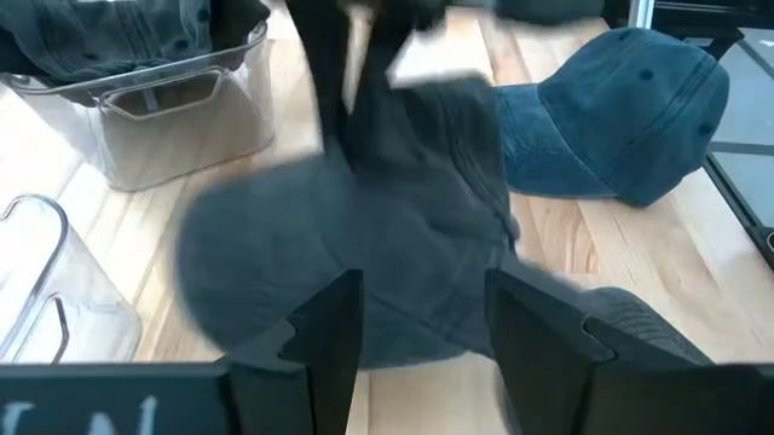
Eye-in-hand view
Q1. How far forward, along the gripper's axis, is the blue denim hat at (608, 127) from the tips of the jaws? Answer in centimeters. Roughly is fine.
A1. 23 centimeters.

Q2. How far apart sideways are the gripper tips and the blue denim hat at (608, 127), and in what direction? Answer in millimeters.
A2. Right 170 millimeters.

